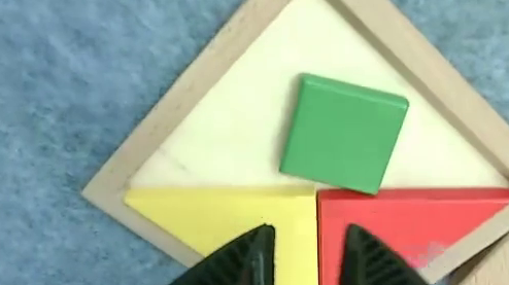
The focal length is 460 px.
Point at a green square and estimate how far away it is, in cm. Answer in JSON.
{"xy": [341, 132], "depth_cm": 14.9}
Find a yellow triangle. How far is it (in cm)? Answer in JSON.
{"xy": [245, 214], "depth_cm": 16.5}
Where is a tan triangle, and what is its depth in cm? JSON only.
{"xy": [490, 281], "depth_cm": 17.6}
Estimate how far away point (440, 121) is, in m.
0.155
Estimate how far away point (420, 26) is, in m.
0.144
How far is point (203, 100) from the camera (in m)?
0.154
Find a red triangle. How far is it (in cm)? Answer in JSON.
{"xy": [399, 220], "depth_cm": 16.4}
